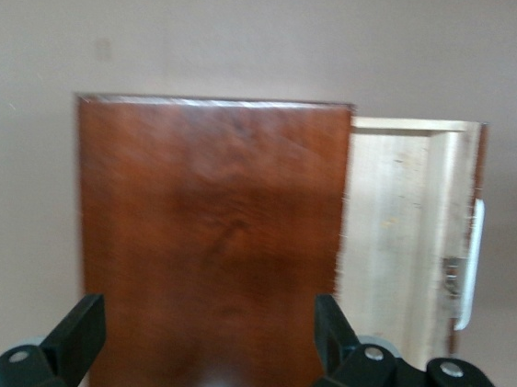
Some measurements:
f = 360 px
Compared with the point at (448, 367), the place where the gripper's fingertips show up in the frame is higher.
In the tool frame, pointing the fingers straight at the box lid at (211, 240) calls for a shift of 0.4 inches to the left and 0.8 inches down.
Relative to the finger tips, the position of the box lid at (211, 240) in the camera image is higher.
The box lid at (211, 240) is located 7.1 inches from the end effector's fingertips.
